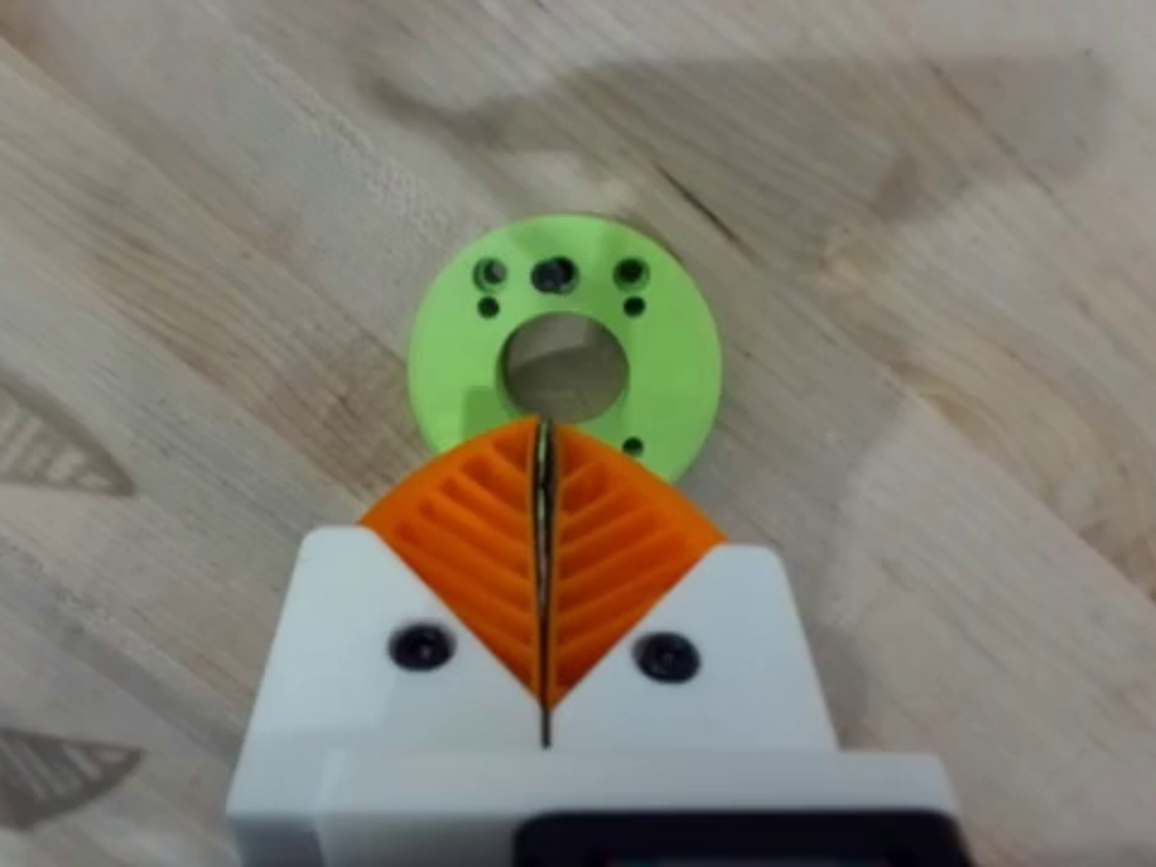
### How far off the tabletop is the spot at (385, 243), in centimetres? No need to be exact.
0

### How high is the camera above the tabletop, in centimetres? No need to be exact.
26

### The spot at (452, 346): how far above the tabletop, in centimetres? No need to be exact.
2

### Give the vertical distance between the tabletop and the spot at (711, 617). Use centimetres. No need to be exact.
16

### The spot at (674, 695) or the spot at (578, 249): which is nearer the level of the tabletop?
spot at (578, 249)

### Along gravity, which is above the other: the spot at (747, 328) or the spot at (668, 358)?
spot at (668, 358)

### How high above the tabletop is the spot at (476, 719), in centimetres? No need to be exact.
18

